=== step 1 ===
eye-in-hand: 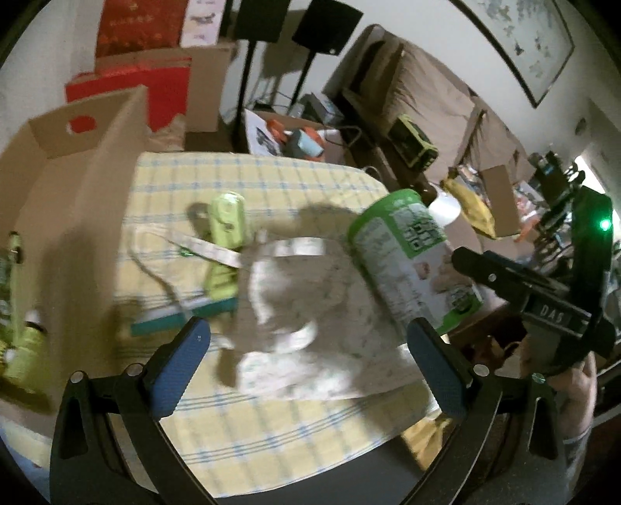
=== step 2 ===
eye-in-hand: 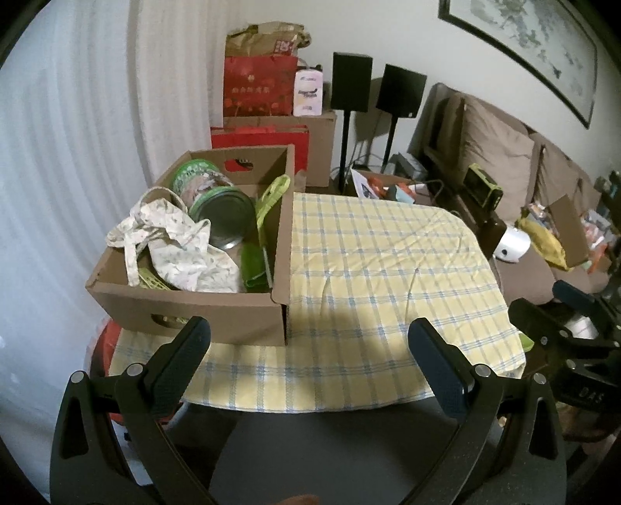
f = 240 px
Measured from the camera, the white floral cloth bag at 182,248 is 23.8 cm away.
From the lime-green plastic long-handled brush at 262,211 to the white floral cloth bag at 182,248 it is 12.1 cm.
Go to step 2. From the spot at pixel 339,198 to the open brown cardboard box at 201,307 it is 36.9 cm.
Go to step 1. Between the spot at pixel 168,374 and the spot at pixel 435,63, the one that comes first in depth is the spot at pixel 168,374.
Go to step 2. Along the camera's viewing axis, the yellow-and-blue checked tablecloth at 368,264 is 35.6 cm out.
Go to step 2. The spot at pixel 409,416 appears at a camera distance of 19.5 cm.
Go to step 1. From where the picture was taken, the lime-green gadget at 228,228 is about 22.2 cm away.
